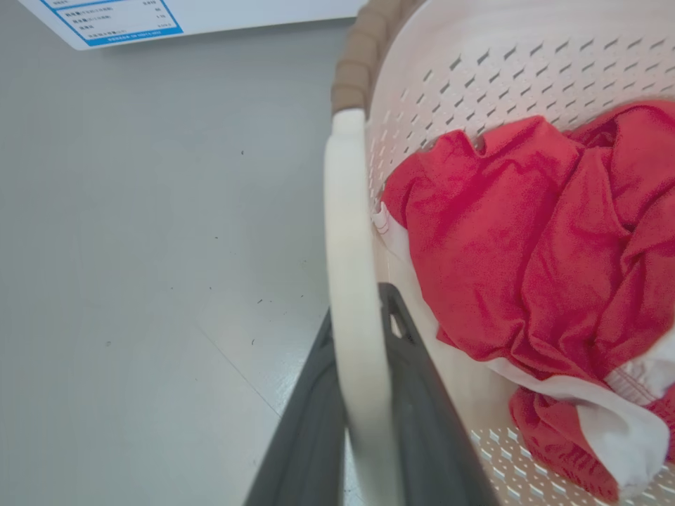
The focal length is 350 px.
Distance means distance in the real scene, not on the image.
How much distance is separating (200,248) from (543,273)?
0.218 meters

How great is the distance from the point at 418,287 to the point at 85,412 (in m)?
0.233

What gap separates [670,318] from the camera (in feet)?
0.480

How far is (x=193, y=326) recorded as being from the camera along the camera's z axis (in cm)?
24.1

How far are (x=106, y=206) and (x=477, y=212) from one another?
23.9 centimetres

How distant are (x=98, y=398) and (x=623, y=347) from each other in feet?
1.034

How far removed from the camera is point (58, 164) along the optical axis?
237mm

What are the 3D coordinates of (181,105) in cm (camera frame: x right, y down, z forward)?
(-10.3, -9.8, 23.9)

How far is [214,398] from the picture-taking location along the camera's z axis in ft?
0.794

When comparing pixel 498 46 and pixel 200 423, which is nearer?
pixel 498 46

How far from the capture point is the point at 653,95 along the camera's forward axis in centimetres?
17.5

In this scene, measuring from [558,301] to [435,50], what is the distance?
0.503ft

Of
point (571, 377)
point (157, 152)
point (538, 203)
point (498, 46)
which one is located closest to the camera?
point (498, 46)

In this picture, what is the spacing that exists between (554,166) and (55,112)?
1.040 feet

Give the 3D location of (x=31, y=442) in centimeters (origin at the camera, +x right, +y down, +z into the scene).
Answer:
(-19.9, 12.4, 24.2)

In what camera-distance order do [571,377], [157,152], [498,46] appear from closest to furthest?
[498,46], [571,377], [157,152]

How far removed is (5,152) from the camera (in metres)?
0.236

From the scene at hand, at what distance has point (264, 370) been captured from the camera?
0.242m

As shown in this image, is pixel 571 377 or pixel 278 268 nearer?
pixel 571 377

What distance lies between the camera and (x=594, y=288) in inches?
7.06

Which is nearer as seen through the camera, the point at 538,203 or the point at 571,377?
the point at 571,377

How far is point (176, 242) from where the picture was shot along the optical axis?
0.789 feet

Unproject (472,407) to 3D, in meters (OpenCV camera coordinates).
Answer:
(0.089, 0.102, 0.223)
